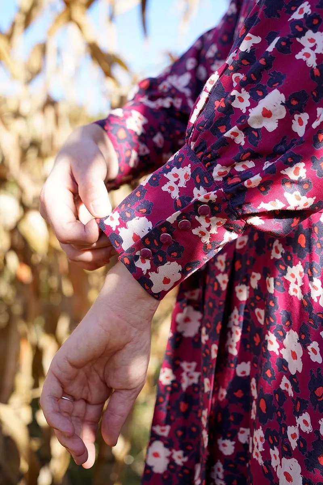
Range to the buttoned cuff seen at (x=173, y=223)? 0.467 m
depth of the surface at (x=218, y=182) 0.462 m
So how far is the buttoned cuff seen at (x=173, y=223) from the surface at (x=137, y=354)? 0.117 m
